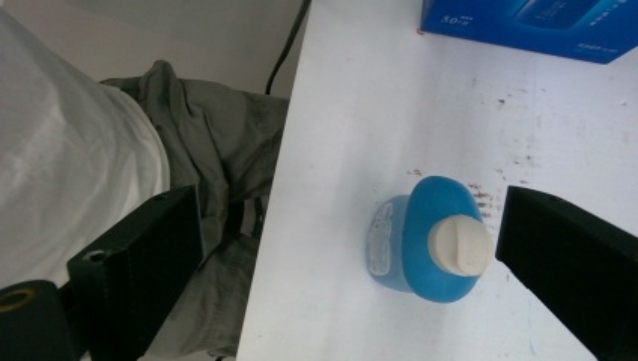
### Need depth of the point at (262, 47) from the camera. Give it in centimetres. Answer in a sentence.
Seen from the camera, the point at (262, 47) lies at a depth of 114.3 centimetres.

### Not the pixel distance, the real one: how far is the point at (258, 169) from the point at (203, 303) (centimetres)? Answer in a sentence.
The straight-line distance between the point at (258, 169) and the point at (203, 303) is 20.3 centimetres.

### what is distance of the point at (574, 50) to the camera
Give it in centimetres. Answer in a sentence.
The point at (574, 50) is at a depth of 40.2 centimetres.

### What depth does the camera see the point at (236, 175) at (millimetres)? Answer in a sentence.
The z-distance from the camera to the point at (236, 175) is 497 millimetres.

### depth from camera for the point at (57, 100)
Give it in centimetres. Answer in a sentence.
In this image, the depth of the point at (57, 100) is roughly 33.1 centimetres.

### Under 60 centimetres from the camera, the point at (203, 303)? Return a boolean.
true

